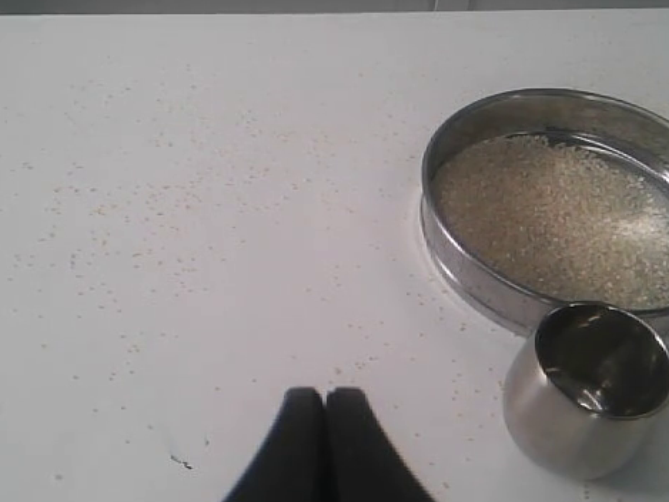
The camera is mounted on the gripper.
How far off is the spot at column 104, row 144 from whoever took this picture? 53.7 centimetres
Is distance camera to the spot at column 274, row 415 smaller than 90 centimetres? Yes
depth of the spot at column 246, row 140 54.7 centimetres
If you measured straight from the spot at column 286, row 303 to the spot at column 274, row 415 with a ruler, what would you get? 7.9 centimetres
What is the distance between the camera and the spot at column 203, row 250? 47.1 centimetres
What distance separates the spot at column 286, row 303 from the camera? 44.5 centimetres
